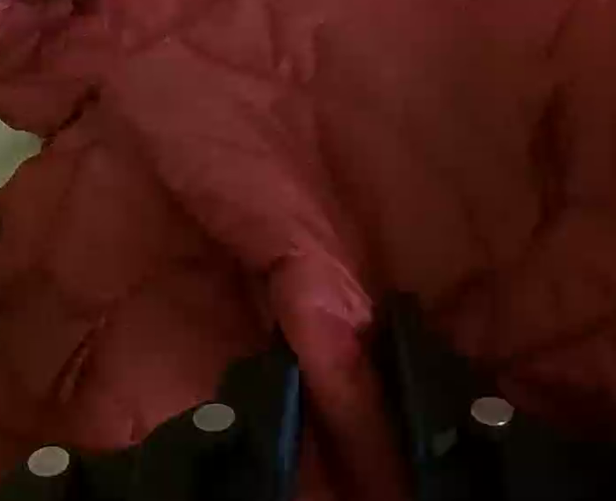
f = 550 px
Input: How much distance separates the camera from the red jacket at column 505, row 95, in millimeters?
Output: The depth is 183 millimeters.
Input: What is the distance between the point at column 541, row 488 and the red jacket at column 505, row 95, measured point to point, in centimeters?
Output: Straight line: 15.3 centimeters.
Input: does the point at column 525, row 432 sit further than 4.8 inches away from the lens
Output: No.
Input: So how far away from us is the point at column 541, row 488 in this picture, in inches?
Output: Estimated at 2.6 inches.
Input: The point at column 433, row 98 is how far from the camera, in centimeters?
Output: 19.0 centimeters or so.
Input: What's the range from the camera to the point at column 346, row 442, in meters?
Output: That's 0.114 meters.
